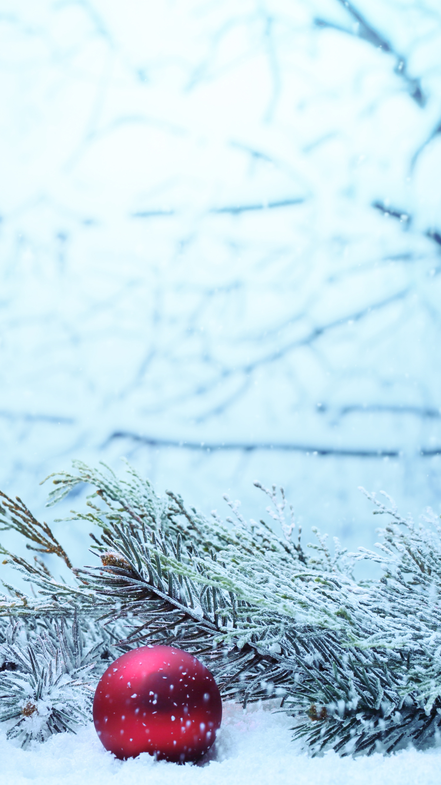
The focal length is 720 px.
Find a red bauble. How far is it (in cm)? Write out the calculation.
Position in the image: (157, 705)
Edge pixels: (93, 699), (220, 710)
Size in the image = sqrt((220 - 93)^2 + (710 - 699)^2) = 127 px
Physical size ≈ 6.5 cm
Distance = focal length * physical size / size in the image = 720 * 6.5 / 127 = 36.9 cm
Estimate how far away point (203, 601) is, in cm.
38.9
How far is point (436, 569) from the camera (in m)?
0.41
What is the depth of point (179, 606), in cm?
38.0
